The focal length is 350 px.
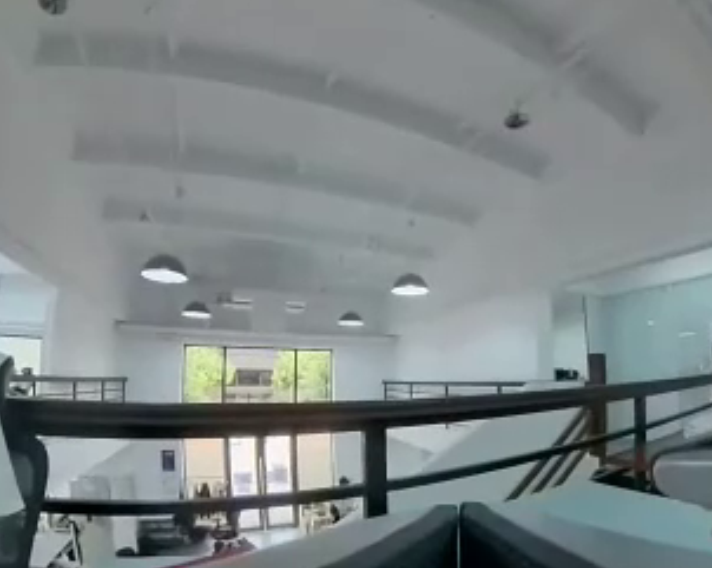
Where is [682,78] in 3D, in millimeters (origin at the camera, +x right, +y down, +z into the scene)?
(2807, -2094, 2216)

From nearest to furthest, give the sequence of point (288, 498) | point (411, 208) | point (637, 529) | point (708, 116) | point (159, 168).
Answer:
point (637, 529) < point (288, 498) < point (708, 116) < point (159, 168) < point (411, 208)

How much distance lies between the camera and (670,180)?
285.4 cm

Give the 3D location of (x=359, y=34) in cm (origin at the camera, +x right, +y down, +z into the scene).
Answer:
(-7.3, -215.7, 287.2)

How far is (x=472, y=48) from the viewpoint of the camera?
2802 mm

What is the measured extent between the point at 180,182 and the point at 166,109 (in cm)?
123.3

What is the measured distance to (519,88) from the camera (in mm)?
3130

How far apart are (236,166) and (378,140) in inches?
71.20

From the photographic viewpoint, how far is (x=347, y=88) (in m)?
3.531

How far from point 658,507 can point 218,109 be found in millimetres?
4632

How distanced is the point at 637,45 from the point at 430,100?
6.725 feet

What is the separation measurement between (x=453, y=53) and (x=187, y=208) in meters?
4.283

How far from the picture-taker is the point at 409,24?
270.2 centimetres

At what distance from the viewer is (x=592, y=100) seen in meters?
2.699

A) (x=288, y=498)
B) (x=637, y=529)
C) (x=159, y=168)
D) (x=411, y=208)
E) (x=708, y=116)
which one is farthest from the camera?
(x=411, y=208)

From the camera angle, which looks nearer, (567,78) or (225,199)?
(567,78)

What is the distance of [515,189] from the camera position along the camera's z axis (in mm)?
4799

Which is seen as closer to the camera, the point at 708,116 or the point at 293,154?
the point at 708,116

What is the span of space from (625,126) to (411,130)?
7.446 feet

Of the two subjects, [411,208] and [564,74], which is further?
[411,208]

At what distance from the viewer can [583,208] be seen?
3.898m

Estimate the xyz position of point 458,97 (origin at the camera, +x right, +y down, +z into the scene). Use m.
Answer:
(0.964, -1.967, 3.442)

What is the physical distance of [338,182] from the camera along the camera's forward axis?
4998 millimetres
